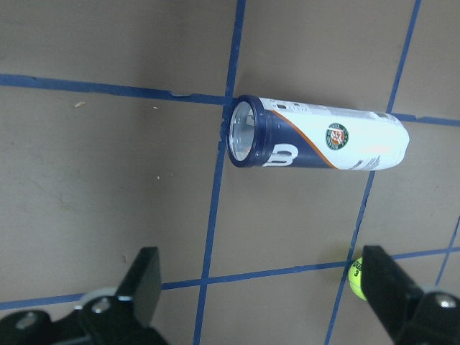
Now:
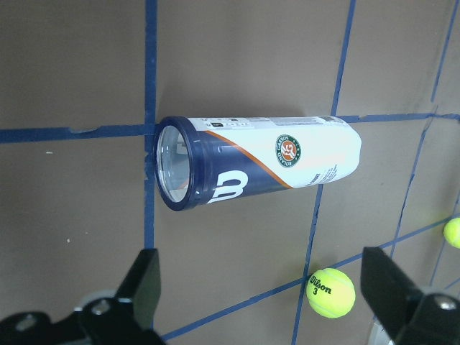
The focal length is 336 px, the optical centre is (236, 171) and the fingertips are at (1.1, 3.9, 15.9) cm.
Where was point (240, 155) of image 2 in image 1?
[295, 133]
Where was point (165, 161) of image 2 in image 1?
[236, 129]
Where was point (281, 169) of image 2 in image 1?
[327, 150]
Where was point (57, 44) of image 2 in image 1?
[171, 29]
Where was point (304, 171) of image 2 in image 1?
[348, 155]
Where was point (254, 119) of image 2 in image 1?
[314, 106]
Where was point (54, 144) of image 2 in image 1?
[159, 102]
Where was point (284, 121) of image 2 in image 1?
[340, 112]
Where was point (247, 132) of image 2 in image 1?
[304, 116]
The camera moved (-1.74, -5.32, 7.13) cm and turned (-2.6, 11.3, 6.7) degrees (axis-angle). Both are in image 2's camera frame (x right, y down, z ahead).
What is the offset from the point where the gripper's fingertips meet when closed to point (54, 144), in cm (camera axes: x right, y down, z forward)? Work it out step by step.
In image 1: (159, 102)
Lens distortion: small
Corrected for the turn = (159, 102) rotated by (2.6, -11.3, -6.7) degrees = (74, 95)
Disparity in y = 95 - 144 = -49 px
Pixels from centre = 95 - 171 = -76 px
Depth = (focal length · move down - pixels from centre · move ahead) / disparity = (336 · (-5.32) - (-76) · 7.13) / (-49) = (-1787.52 - (-541.88)) / (-49) = -1245.64 / (-49) = 25.4 cm
Right of the camera = (x - centre x) · depth / focal length = (54 - 236) · 25.4 / 336 = -13.8 cm
Down from the camera = (y - centre y) · depth / focal length = (144 - 171) · 25.4 / 336 = -2.0 cm
Offset = (right, down, depth) - fingertips = (-13.8, -2.0, 25.4) - (1.1, 3.9, 15.9) = (-14.9, -5.9, 9.5) cm
Between the fingers? no
